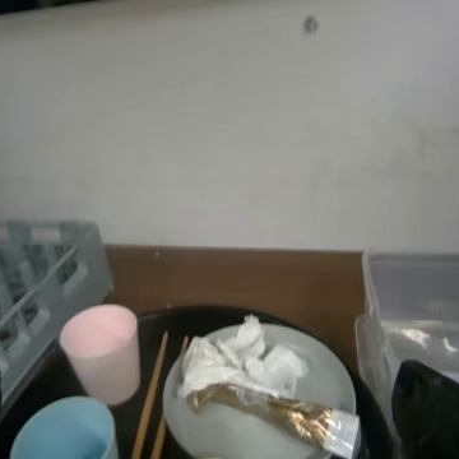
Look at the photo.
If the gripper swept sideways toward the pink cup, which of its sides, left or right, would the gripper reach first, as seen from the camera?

Right

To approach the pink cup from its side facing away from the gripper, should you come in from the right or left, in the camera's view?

Left

